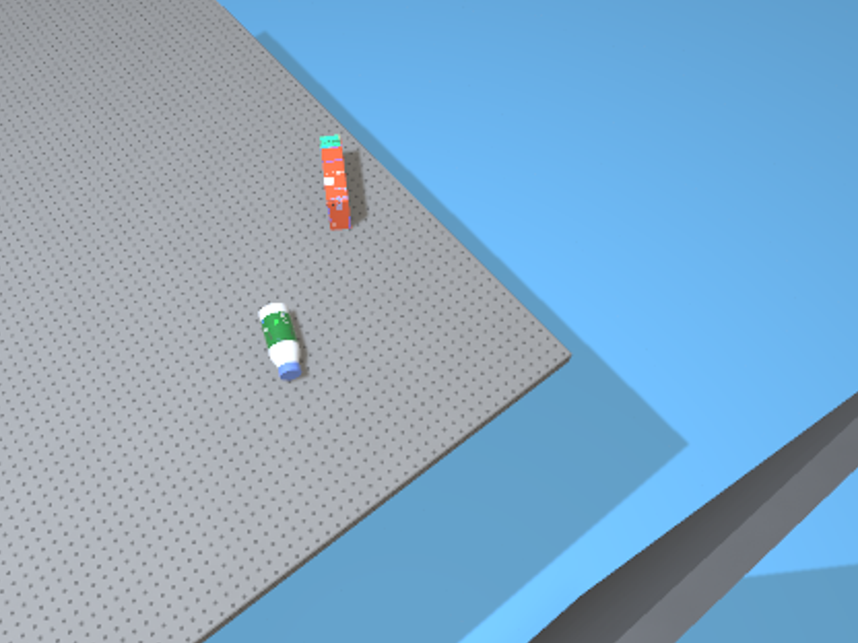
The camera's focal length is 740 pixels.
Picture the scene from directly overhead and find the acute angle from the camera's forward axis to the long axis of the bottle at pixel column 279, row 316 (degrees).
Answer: 22
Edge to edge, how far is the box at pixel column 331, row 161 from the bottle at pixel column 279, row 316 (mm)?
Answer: 158
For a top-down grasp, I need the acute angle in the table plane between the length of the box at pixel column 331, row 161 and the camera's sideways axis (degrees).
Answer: 81
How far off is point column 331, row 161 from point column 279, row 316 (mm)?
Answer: 263
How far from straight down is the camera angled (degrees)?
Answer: 29
